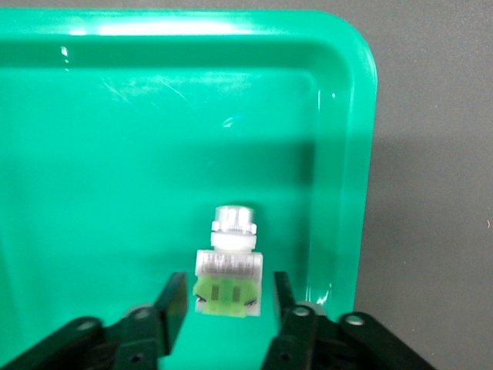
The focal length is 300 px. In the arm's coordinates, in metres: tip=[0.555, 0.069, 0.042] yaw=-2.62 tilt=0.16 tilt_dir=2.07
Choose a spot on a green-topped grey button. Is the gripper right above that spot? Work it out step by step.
Green-topped grey button: pixel (228, 270)
Spot straight below the gripper: (231, 287)
Offset right in the image: about -0.003 m
Offset up in the image: about 0.010 m
Image right, in the arm's axes = (cos(yaw), sin(yaw)) = (cos(-2.62), sin(-2.62)) = (-0.867, -0.498)
Image up, in the arm's axes = (-sin(yaw), cos(yaw)) = (0.498, -0.867)
Move = offset right * image right + offset up * image up = -0.003 * (-0.867, -0.498) + 0.010 * (0.498, -0.867) = (0.008, -0.007) m
New position = tip + move = (0.555, 0.069) + (0.008, -0.007) = (0.563, 0.062) m
Length of the move = sqrt(0.008^2 + (-0.007)^2) = 0.011 m
Lined up (within 0.02 m)? 0.011 < 0.02, so yes
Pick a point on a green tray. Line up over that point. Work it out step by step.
Green tray: pixel (338, 101)
Spot straight below the gripper: (231, 287)
Offset right in the image: about 0.061 m
Offset up in the image: about 0.106 m
Image right, in the arm's axes = (cos(yaw), sin(yaw)) = (cos(-2.62), sin(-2.62)) = (-0.867, -0.498)
Image up, in the arm's axes = (-sin(yaw), cos(yaw)) = (0.498, -0.867)
Move = offset right * image right + offset up * image up = 0.061 * (-0.867, -0.498) + 0.106 * (0.498, -0.867) = (0.000, -0.122) m
New position = tip + move = (0.555, 0.069) + (0.000, -0.122) = (0.555, -0.053) m
Length of the move = sqrt(0.000^2 + (-0.122)^2) = 0.122 m
Already lined up (within 0.02 m)? 0.122 >= 0.02, so no
